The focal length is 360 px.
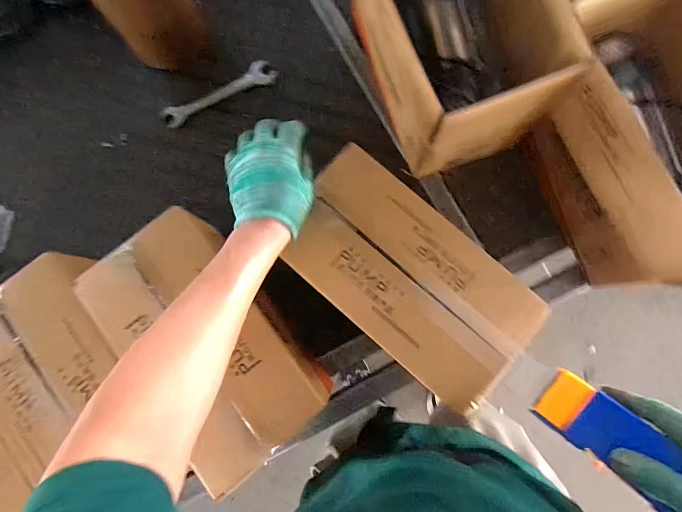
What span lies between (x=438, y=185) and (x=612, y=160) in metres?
0.24

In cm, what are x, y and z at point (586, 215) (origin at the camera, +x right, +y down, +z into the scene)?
(35.4, -5.8, 52.2)

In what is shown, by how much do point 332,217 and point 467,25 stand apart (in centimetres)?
35.8

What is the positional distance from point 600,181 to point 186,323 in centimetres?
51.0

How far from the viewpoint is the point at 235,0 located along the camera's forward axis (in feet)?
2.18

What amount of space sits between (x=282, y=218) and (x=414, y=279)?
178mm

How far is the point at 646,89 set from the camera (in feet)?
1.60

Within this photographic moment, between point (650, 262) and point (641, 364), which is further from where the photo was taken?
point (641, 364)

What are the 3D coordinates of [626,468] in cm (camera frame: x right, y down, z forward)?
(25.2, 18.7, 31.9)

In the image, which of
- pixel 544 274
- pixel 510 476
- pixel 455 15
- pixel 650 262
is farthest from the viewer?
pixel 544 274

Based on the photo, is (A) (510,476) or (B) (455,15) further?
(B) (455,15)

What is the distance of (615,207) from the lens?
45.2 cm

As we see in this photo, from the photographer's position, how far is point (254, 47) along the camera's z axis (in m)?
0.67

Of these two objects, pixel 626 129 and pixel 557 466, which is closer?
pixel 626 129

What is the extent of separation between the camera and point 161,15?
23.04 inches

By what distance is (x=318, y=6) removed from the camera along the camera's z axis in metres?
0.67

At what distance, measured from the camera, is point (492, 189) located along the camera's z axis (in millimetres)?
601

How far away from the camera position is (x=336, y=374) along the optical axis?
583 millimetres

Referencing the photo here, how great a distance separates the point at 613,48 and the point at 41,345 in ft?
2.84

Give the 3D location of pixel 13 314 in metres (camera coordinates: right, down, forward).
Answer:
(-0.448, 0.080, 0.496)

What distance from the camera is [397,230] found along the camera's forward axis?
18.39 inches

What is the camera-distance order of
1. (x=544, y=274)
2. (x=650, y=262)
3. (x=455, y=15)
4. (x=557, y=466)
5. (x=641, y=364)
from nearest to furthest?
(x=650, y=262) → (x=455, y=15) → (x=544, y=274) → (x=557, y=466) → (x=641, y=364)

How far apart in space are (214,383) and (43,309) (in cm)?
32.8
